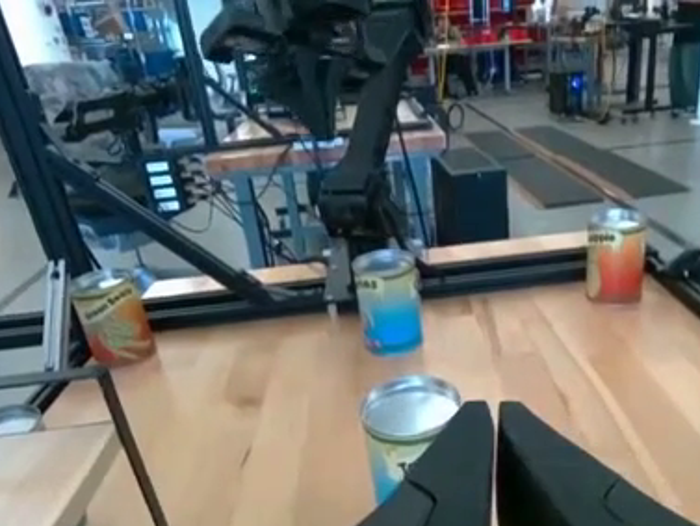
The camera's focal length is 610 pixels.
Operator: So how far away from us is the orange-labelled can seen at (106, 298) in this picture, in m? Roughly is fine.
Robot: 0.66 m, roughly.
